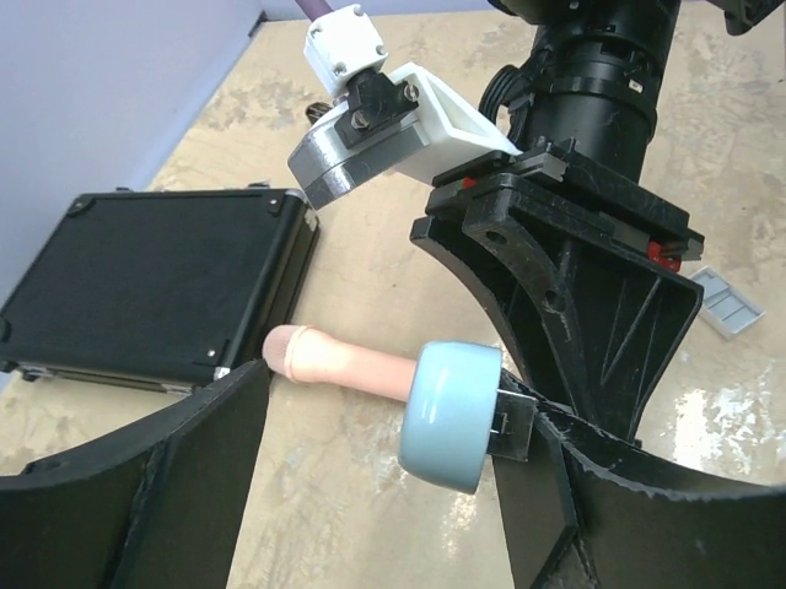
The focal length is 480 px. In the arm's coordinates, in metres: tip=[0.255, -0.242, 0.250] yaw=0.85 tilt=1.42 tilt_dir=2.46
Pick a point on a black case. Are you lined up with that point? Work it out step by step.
Black case: pixel (154, 291)
Where the gripper would land if lowered vertically: (476, 505)
Gap right in the picture: about -0.268 m
Gap up in the picture: about 0.182 m
Picture right, in the arm's axes = (cos(yaw), sin(yaw)) = (cos(0.85), sin(0.85)) = (0.660, 0.751)
Picture up, in the arm's axes = (-sin(yaw), cos(yaw)) = (-0.751, 0.660)
Move = gap right * picture right + gap up * picture up = -0.268 * (0.660, 0.751) + 0.182 * (-0.751, 0.660) = (-0.314, -0.081) m
Goal = tip + move = (0.255, -0.242) + (-0.314, -0.081) = (-0.059, -0.323) m
Distance to move = sqrt((-0.314)^2 + (-0.081)^2) = 0.324 m
Lined up (within 0.02 m)? 0.324 >= 0.02, so no
